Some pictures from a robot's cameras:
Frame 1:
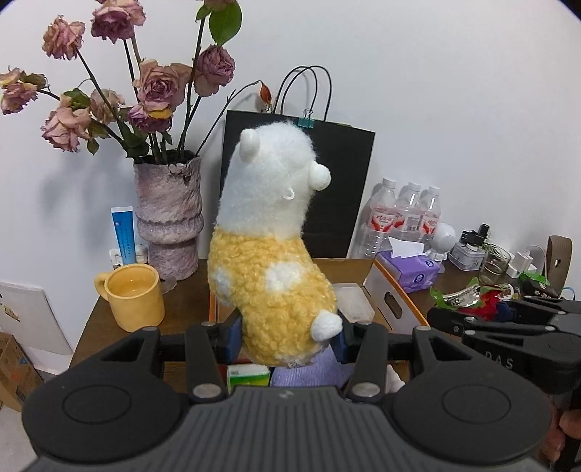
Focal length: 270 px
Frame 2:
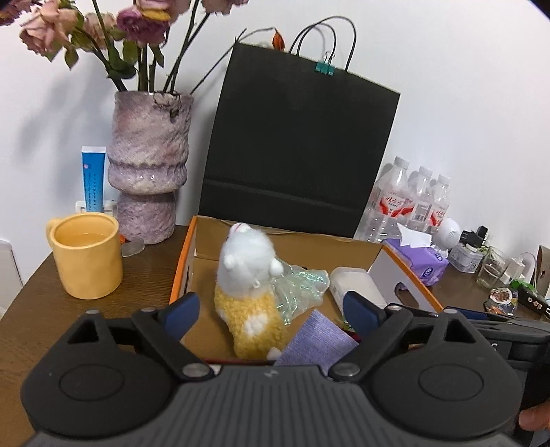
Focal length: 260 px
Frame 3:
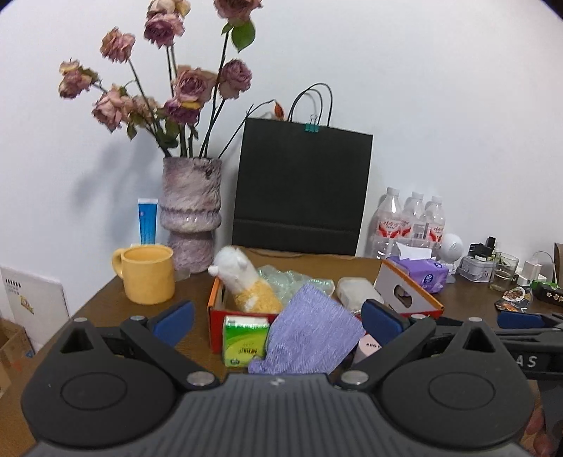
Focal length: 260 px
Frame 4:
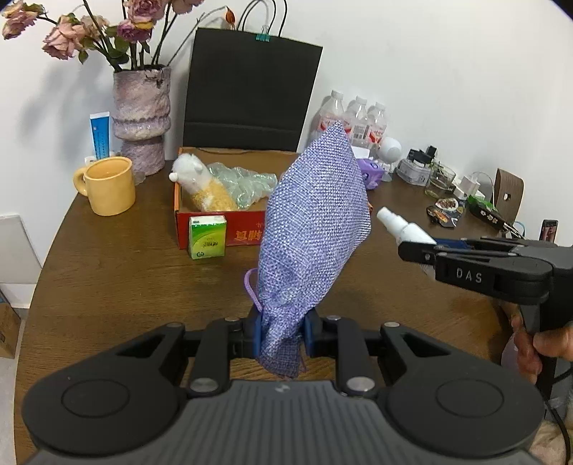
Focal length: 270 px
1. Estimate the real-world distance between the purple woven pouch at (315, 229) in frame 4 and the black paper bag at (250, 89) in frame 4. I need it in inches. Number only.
18
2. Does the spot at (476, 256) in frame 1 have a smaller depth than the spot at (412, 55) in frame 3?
No.
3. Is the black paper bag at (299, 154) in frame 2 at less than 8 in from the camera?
No.
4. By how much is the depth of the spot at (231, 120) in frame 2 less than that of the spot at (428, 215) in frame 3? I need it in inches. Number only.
12
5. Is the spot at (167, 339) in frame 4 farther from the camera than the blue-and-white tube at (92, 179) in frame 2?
No.
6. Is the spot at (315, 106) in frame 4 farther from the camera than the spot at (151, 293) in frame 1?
Yes.
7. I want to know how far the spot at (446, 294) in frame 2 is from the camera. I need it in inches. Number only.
18
